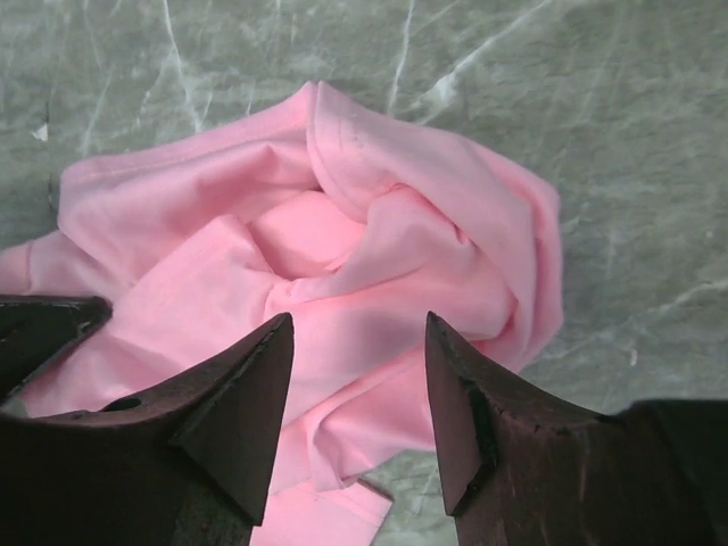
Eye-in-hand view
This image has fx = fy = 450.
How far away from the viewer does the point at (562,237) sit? It's 25.2 cm away.
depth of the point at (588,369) Depth: 25.4 cm.
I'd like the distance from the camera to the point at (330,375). It's roughly 20.4 cm from the lens.
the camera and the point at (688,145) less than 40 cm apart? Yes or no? yes
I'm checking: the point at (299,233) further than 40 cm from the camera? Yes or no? no
